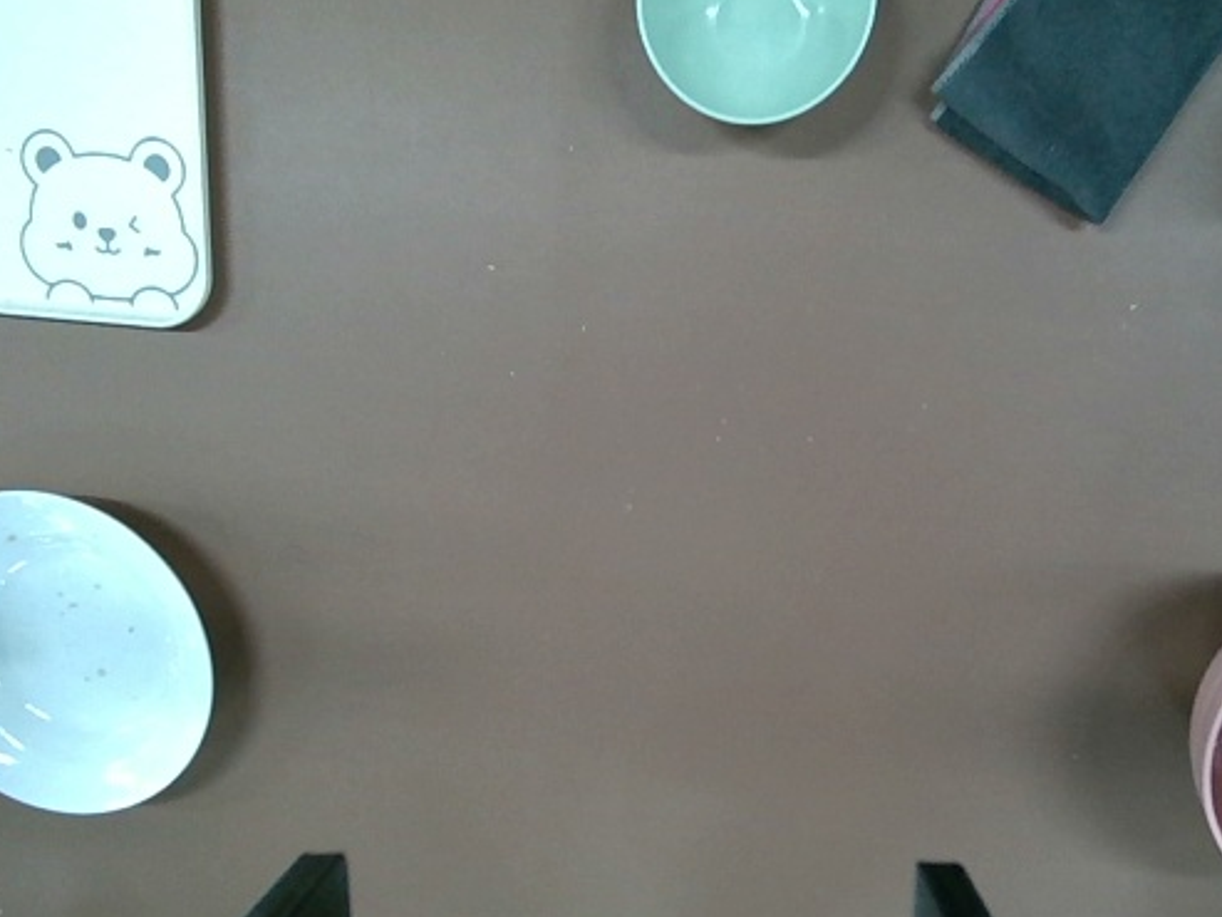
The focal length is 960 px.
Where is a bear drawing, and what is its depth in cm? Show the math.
Position in the image: (105, 234)
Opposite edges: (110, 154), (110, 301)
Apparent size = 301 − 154 = 147 px
True size ≈ 8.7 cm
Depth = focal length × true size / apparent size = 960 × 8.7 / 147 = 56.8 cm
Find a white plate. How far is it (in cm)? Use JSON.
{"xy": [55, 640], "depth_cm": 65.0}
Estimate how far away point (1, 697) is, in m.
0.66
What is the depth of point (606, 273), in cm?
56.7
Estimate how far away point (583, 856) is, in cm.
65.9
